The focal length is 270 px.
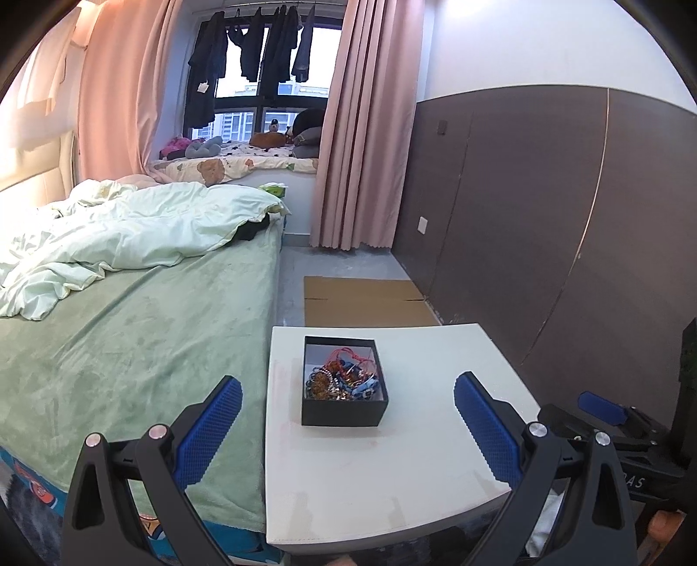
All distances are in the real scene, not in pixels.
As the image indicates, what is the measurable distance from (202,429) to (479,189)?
1232 millimetres

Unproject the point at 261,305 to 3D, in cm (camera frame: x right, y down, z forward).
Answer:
(-18.3, 1.5, 54.4)

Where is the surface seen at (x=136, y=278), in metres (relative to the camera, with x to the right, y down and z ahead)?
(-0.555, -0.051, 0.539)

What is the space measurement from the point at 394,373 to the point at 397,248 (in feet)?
5.27

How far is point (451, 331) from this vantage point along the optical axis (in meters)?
0.54

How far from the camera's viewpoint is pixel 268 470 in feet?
0.83

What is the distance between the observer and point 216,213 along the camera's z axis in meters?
0.78

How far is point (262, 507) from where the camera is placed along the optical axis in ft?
0.70

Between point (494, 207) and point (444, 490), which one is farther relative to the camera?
point (494, 207)

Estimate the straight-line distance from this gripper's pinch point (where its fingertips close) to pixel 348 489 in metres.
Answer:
0.22

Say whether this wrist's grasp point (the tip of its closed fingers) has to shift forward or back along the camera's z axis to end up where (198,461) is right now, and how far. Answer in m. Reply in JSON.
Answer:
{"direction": "back", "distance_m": 0.064}

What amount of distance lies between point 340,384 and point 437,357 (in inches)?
8.15

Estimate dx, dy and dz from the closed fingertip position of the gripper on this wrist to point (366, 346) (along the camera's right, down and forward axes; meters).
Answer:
(0.028, 0.037, 0.268)

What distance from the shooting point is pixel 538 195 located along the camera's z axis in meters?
0.69

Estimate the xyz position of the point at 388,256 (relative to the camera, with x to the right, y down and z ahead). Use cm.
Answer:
(30.6, -31.8, 200.1)

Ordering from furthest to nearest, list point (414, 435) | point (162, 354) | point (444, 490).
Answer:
point (162, 354) > point (414, 435) > point (444, 490)

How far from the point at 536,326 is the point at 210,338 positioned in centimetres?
91.4

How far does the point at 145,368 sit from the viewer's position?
1.077 feet

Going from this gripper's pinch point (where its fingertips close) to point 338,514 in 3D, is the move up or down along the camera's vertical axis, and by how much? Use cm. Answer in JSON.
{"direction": "down", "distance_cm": 19.8}

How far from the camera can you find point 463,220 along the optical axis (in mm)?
1138

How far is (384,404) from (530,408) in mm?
285

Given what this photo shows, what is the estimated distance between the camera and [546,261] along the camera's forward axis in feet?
2.25

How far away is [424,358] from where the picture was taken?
457 millimetres

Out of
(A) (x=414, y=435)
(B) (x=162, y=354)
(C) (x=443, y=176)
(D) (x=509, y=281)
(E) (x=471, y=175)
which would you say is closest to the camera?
(A) (x=414, y=435)

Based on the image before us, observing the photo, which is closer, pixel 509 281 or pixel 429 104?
pixel 509 281

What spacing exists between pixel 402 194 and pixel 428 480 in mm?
1837

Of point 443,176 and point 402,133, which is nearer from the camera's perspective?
point 443,176
